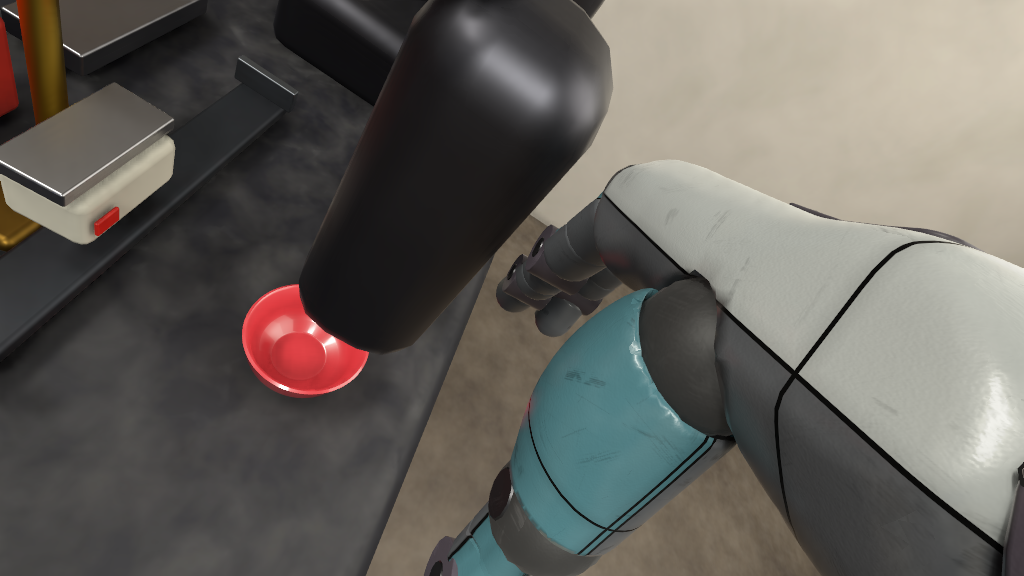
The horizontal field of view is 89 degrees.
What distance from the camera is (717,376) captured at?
8.7 centimetres

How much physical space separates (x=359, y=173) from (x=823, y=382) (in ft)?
0.627

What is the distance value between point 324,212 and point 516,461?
0.497 metres

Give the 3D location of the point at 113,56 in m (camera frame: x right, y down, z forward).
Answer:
(-0.381, -0.221, 0.501)

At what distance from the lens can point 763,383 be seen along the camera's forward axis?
77 mm

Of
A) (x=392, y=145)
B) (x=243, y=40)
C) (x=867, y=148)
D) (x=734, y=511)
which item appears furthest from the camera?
(x=734, y=511)

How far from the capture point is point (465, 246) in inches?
8.79

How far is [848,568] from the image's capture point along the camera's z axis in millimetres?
68

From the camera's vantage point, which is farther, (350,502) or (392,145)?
(350,502)

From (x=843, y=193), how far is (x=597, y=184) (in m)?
0.934

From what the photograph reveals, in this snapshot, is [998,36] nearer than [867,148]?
Yes

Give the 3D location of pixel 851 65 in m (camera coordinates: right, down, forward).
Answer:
(1.098, -0.720, 1.697)

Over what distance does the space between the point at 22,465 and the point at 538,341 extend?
176.5cm

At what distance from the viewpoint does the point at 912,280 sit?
0.068 meters

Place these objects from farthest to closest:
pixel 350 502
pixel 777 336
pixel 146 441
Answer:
1. pixel 350 502
2. pixel 146 441
3. pixel 777 336

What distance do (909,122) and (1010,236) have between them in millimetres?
665

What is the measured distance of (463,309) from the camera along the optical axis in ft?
1.953

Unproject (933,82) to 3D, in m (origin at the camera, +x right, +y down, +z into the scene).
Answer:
(1.346, -0.656, 1.675)

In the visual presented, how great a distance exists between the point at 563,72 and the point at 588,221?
0.050 m

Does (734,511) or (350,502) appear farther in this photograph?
(734,511)

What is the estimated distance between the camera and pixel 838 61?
66.83 inches

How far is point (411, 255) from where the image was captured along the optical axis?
0.231 meters

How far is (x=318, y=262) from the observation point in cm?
26.4
